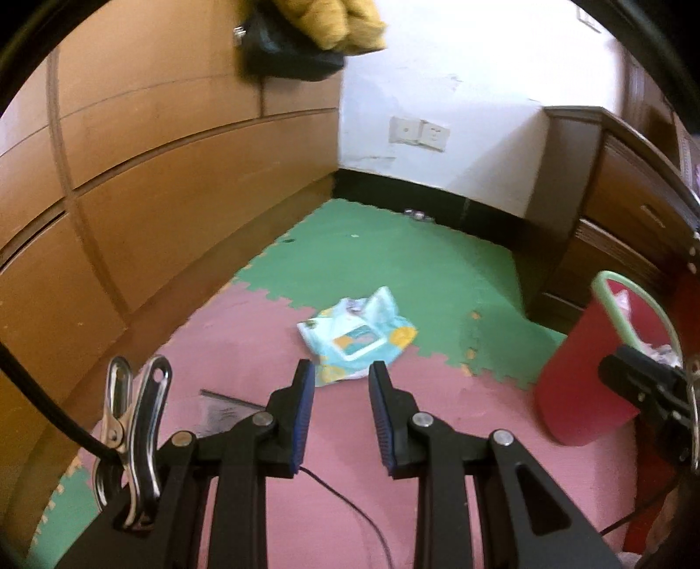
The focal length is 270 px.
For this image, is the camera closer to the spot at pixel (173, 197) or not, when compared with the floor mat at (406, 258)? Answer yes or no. Yes.
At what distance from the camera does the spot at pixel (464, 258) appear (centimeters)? 71.8 cm.
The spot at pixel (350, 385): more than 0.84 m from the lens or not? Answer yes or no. No.
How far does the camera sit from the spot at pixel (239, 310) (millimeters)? 535 mm.
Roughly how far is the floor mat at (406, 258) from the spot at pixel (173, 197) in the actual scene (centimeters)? 56.7 cm.
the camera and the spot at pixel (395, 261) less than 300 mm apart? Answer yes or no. No.
